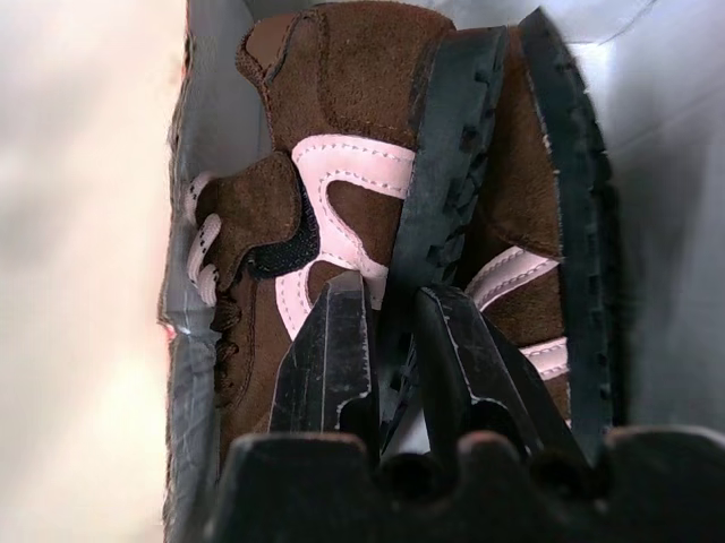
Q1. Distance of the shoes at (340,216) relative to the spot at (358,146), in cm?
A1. 2 cm.

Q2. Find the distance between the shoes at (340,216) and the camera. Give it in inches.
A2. 4 in.

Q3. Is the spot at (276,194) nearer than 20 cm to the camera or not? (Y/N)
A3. Y.

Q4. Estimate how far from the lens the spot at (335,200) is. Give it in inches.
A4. 4 in.

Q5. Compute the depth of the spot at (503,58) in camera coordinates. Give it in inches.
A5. 4 in.

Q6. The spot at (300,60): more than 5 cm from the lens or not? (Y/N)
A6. Y.

